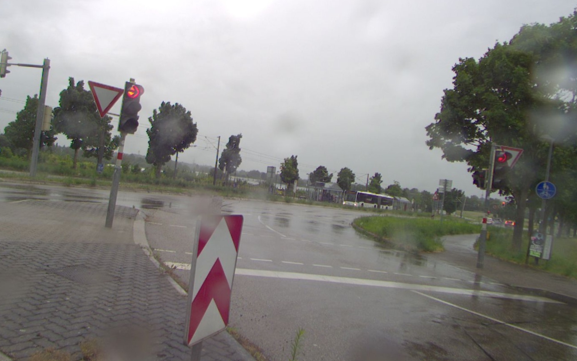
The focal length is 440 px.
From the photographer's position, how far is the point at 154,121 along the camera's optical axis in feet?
163

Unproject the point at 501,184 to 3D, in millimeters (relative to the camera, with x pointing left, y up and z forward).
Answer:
(-6280, -118, 13989)

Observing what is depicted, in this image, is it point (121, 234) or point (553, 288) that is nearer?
point (121, 234)

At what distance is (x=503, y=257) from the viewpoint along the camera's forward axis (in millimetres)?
18657

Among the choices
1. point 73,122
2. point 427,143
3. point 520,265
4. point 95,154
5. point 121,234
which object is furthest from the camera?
point 95,154

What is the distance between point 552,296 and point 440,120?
1290cm

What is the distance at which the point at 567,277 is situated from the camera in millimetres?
15096

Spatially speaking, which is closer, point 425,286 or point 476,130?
point 425,286

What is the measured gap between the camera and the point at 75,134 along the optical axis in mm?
40563

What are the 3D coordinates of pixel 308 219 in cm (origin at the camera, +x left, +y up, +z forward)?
(-100, -201, 2422)

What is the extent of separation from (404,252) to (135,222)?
9384mm

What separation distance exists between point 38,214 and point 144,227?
2548mm

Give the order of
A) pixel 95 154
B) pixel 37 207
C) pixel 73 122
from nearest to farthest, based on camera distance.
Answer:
1. pixel 37 207
2. pixel 73 122
3. pixel 95 154

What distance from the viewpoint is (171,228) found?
39.5 feet

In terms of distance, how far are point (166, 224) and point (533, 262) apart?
1323 cm

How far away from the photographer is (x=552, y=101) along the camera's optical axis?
16.8 m

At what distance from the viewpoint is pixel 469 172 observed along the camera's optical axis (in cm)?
2836

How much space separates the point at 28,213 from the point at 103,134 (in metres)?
42.7

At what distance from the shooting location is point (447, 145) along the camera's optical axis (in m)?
21.4

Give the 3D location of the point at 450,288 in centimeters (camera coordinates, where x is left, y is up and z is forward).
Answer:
(-334, -217, 972)

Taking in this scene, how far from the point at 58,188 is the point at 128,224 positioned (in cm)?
981

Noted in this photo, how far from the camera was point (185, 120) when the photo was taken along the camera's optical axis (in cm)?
4944

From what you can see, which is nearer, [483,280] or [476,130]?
[483,280]
